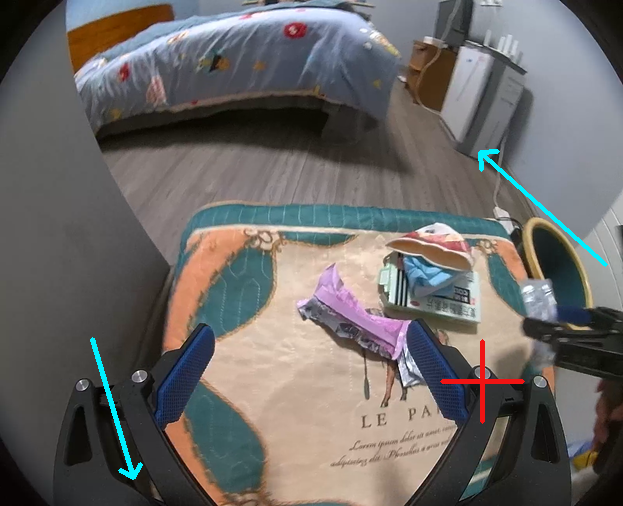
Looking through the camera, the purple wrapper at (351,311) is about 8.5 inches away.
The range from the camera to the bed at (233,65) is 24.3 inches.
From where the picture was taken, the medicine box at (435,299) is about 9.4 inches away.
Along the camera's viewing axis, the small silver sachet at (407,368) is 8.3 inches out.
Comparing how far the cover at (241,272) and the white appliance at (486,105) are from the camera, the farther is the white appliance.
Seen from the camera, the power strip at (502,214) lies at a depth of 27.0 inches.
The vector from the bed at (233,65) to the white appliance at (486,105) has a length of 42.8 inches.
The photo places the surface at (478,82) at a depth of 26.2 inches.
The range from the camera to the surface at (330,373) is 8.3 inches.
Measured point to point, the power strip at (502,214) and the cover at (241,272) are 36.2 inches apart.
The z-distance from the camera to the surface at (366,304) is 10.0 inches.
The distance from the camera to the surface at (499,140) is 32.5 inches.
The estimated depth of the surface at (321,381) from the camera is 8.1 inches.
